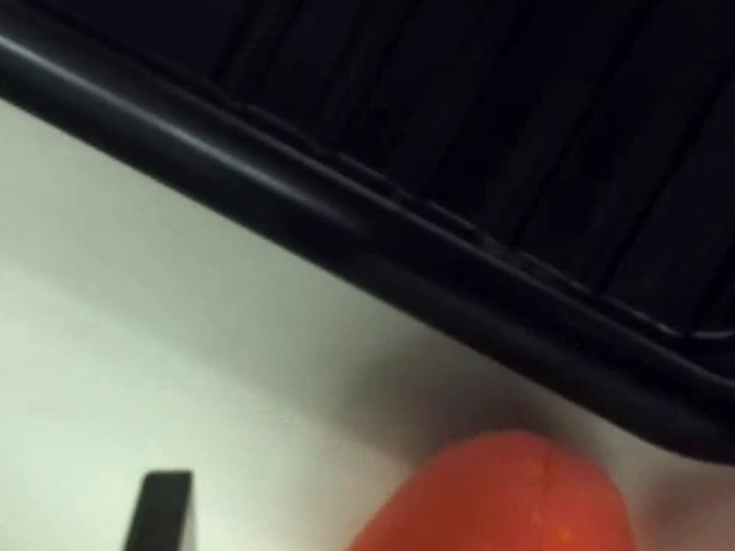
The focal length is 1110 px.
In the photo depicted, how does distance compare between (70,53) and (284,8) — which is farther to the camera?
(284,8)

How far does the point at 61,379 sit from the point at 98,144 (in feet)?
0.170

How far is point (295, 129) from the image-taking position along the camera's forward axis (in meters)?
0.194

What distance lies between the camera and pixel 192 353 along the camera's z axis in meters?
0.200

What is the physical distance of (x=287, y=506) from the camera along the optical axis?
0.204 meters

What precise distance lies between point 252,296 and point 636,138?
72mm

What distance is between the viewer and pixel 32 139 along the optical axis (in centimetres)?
19.6

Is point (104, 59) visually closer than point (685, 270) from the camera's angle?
Yes

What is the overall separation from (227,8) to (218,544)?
0.097 metres

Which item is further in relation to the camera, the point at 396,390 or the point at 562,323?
the point at 396,390

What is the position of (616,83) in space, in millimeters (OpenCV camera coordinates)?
(42, -32, 197)

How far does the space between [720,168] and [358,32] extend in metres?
0.067

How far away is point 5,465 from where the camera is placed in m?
0.201

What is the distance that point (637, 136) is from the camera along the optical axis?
0.198 m

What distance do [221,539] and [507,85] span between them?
0.097m

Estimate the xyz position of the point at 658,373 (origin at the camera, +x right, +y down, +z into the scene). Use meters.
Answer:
(0.045, 0.016, 0.175)

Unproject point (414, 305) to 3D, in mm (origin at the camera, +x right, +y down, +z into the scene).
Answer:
(7, 5, 173)

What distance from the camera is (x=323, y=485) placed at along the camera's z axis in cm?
20.4

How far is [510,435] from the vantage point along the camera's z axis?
185 mm

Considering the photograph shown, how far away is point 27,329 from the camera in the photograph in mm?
199
